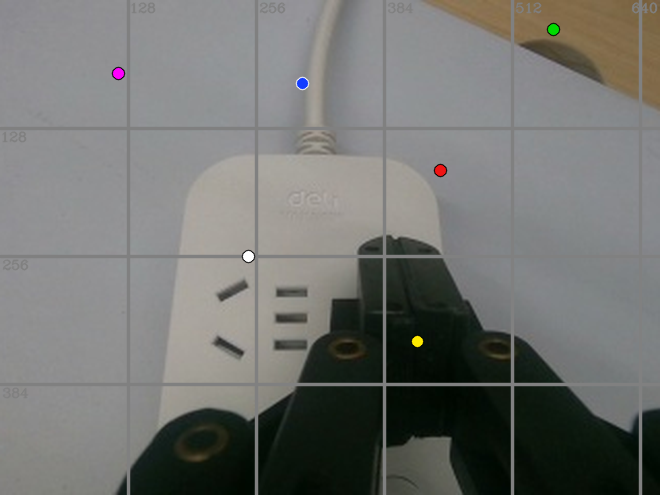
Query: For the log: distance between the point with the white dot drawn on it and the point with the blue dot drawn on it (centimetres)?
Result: About 9cm.
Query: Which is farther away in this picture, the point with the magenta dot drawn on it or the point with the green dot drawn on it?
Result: The point with the green dot drawn on it.
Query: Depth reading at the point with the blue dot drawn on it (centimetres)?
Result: About 18cm.
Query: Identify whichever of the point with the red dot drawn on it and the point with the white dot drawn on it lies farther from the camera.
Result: The point with the red dot drawn on it.
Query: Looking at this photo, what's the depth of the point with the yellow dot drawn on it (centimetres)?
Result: About 7cm.
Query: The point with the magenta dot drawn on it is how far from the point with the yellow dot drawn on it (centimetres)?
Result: About 16cm.
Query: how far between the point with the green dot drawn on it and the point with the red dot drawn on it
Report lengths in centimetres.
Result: About 12cm.
